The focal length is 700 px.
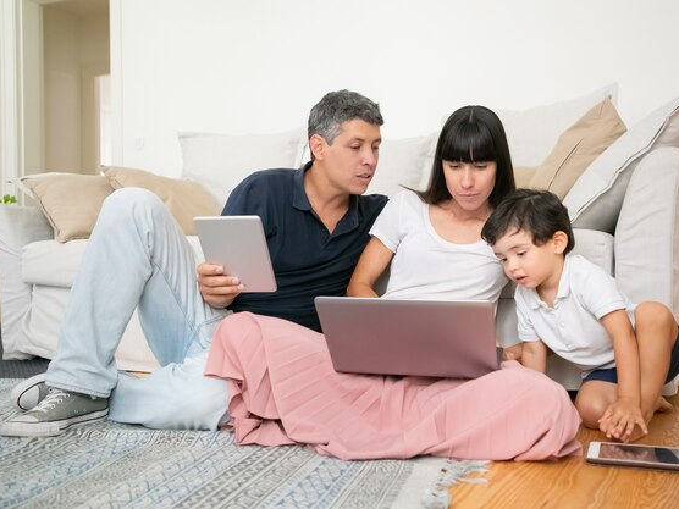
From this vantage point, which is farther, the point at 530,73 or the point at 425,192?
the point at 530,73

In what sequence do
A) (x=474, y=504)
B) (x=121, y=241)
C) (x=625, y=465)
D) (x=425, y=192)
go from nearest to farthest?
(x=474, y=504)
(x=625, y=465)
(x=121, y=241)
(x=425, y=192)

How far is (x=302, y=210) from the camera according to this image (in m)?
1.77

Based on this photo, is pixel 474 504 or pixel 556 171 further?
pixel 556 171

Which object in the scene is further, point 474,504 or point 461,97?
point 461,97

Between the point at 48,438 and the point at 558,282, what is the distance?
118 cm

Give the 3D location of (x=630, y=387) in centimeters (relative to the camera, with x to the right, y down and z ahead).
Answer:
(62, 29, 148)

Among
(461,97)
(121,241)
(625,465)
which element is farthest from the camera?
(461,97)

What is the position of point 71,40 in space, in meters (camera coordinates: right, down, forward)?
(-2.40, -1.91, 6.27)

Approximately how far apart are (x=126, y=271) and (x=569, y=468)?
1.00 metres

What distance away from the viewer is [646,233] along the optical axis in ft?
5.71

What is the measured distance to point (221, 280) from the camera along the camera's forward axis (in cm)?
155

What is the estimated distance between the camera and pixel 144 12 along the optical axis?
14.3 feet

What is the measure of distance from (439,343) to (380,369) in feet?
0.58

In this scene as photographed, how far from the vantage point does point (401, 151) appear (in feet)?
9.48

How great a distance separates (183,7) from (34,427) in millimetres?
3363

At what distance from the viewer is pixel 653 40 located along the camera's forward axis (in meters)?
3.07

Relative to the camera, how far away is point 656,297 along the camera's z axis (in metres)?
1.71

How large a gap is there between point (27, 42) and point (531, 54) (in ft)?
11.5

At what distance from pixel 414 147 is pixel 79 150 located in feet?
14.0

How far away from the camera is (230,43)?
162 inches

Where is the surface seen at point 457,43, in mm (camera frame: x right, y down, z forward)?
(587, -1053, 3462)

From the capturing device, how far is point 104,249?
5.04 ft
